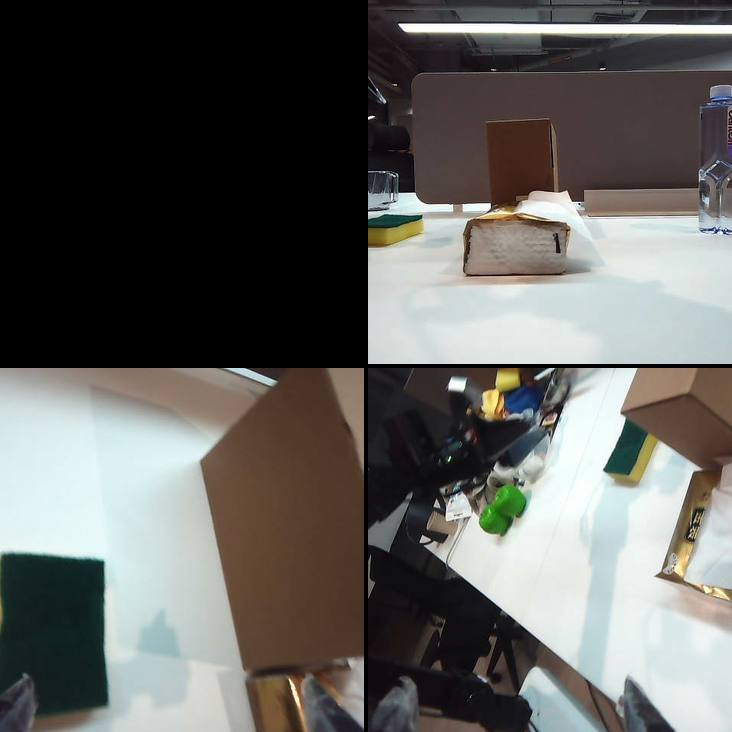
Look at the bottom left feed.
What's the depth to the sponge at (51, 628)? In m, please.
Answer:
0.233
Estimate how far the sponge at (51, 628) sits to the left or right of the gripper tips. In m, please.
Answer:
left 0.092
